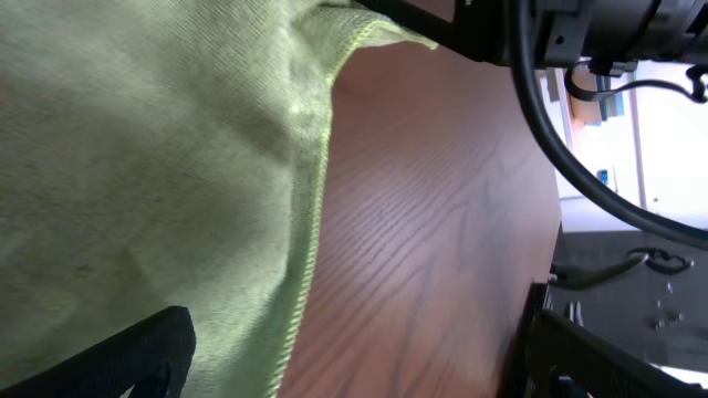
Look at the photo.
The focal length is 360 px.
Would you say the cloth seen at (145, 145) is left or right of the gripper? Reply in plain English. With the gripper as reference, the cloth seen at (145, 145) sits to the left.
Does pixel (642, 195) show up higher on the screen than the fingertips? Yes.
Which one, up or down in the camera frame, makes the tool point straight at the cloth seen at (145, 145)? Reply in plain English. In the camera picture, the vertical way to aim at the cloth seen at (145, 145) is up.
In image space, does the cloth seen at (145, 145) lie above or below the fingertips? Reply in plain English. The cloth seen at (145, 145) appears above the fingertips in the picture.
